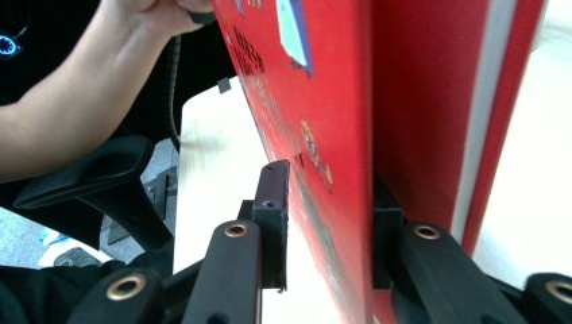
How far back from the lens is the spot at 317,130, in centimeters?
7.5
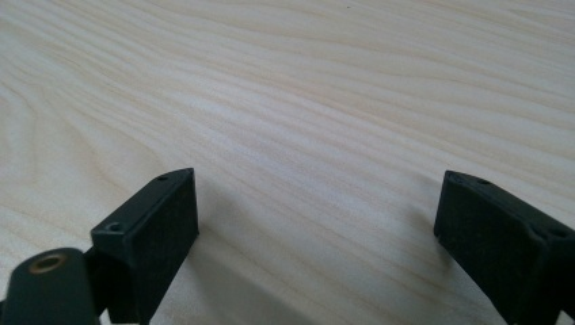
How far back from the lens is the spot at 383,230, in centimeters?
10.0
